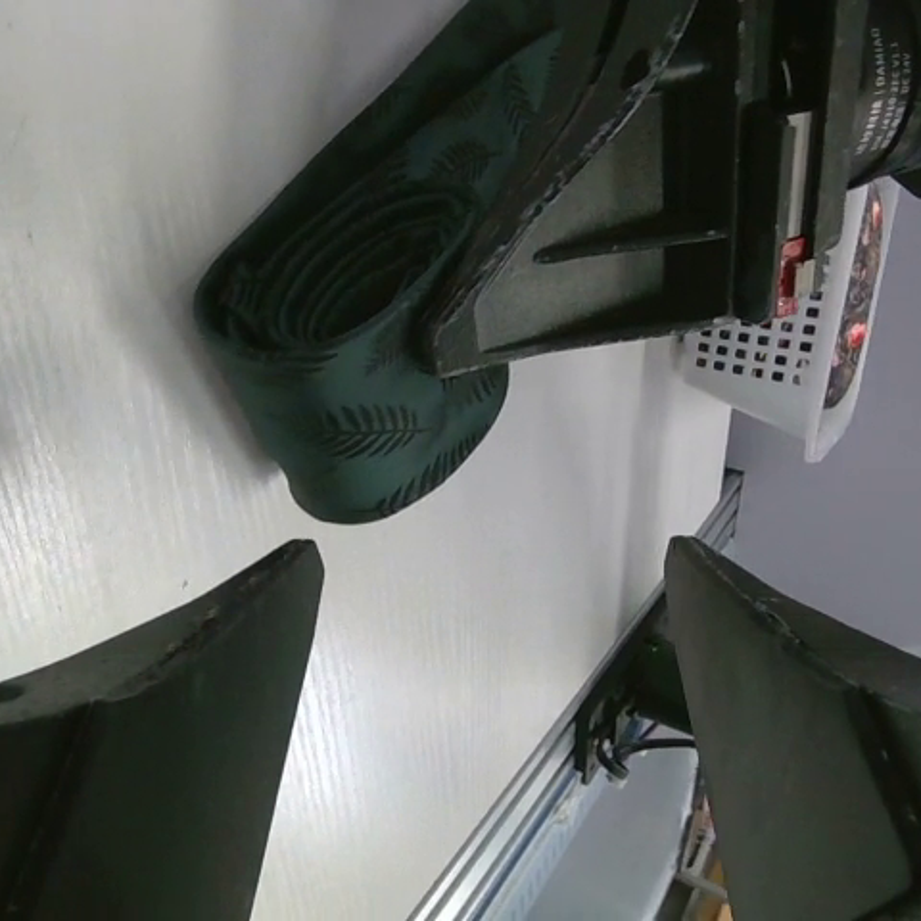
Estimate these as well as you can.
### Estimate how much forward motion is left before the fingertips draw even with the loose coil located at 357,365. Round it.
~2 in

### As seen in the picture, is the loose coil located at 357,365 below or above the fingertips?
Above

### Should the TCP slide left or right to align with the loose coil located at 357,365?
Left

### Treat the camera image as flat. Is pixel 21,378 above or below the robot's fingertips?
Above

